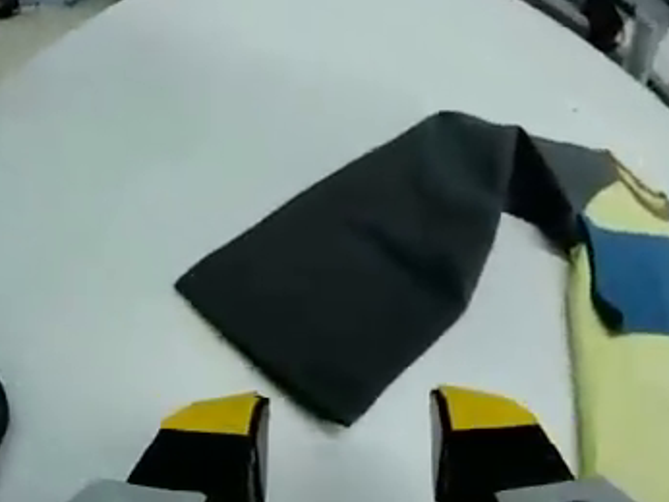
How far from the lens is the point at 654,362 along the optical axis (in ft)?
0.730

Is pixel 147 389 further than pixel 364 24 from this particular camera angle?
No

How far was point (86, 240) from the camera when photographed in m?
0.153

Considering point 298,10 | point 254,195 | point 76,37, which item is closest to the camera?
point 254,195

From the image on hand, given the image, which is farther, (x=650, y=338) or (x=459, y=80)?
(x=459, y=80)

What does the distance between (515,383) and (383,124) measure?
183mm

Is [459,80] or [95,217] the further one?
[459,80]

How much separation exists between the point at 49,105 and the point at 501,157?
0.920 feet

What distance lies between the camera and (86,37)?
222 mm

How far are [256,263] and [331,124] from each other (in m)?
0.117

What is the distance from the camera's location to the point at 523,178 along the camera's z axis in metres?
0.257

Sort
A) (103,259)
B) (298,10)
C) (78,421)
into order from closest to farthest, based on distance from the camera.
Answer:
(78,421)
(103,259)
(298,10)

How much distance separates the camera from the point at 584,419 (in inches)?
7.03

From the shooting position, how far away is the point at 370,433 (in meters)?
0.150

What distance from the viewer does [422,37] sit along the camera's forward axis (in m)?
0.386

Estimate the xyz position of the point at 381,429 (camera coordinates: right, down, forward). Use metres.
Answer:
(0.018, 0.072, 0.152)

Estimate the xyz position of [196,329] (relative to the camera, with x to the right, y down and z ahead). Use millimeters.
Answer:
(-54, 31, 152)

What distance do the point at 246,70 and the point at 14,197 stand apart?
170mm

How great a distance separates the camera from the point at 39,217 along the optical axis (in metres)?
0.149

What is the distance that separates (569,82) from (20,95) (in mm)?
653

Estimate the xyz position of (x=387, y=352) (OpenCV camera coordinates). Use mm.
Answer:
(22, 44, 171)

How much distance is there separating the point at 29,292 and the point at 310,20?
1.031ft

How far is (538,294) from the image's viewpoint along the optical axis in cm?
22.3
